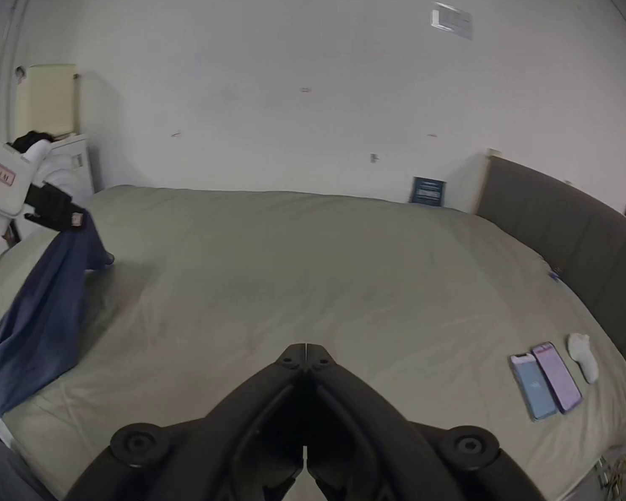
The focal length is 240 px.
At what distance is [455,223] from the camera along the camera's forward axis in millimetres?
847

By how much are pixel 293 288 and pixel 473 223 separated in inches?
32.52

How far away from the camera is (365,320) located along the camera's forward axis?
1.343 ft

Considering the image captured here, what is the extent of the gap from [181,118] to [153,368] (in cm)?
113.0

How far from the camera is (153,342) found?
0.315 metres

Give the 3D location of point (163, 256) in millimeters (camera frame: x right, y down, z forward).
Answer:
(-366, 18, 518)

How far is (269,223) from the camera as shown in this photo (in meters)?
0.720

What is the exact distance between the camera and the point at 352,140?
3.260 ft

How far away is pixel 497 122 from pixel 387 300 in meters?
1.175

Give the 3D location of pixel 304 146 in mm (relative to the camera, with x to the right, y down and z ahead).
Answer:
(-35, -468, 1012)

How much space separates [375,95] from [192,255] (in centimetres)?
96.1

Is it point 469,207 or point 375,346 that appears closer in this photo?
point 375,346

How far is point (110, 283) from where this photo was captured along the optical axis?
40.4 centimetres

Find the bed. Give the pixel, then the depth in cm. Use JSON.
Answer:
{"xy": [298, 267], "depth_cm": 53.4}

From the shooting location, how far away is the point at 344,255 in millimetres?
588

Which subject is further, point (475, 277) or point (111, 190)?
point (111, 190)

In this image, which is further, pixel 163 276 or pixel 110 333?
pixel 163 276

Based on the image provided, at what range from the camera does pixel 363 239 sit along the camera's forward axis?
0.670 metres

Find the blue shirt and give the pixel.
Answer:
(36,325)
